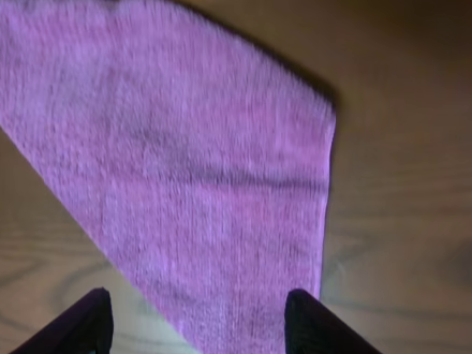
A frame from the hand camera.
To center on the cloth @ (x=171, y=131), the arm must translate left.
The cloth @ (x=171, y=131) sits 270 mm from the camera.
